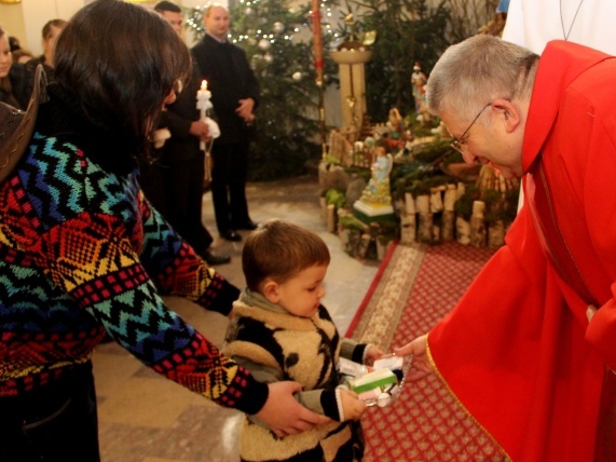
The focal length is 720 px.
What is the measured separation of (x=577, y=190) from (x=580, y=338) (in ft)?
2.10

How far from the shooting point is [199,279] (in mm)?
1969

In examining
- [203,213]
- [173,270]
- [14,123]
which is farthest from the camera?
[203,213]

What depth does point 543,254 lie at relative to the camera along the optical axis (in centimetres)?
195

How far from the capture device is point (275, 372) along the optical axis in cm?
184

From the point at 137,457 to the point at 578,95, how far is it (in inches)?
93.2

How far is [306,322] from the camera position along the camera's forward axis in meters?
1.91

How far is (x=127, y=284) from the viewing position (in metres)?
1.41

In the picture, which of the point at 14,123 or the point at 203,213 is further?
the point at 203,213

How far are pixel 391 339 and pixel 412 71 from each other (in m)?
5.10

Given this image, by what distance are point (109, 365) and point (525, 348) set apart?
2.54 meters

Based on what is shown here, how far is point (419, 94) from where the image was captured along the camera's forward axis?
7284 millimetres

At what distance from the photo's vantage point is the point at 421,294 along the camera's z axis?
4569mm

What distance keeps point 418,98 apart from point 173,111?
314 cm

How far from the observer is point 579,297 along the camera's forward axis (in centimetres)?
179

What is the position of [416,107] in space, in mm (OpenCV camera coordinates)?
(1143, -1295, 7519)

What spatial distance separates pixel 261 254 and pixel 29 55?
4637 millimetres

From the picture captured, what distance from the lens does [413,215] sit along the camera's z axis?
5.47 metres

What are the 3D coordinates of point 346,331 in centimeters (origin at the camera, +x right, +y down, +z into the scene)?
(22, 58, 414)

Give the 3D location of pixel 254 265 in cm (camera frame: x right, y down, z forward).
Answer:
(-14, 9, 188)

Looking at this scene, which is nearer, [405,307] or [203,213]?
[405,307]

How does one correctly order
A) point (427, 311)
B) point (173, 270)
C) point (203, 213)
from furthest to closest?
point (203, 213) > point (427, 311) > point (173, 270)
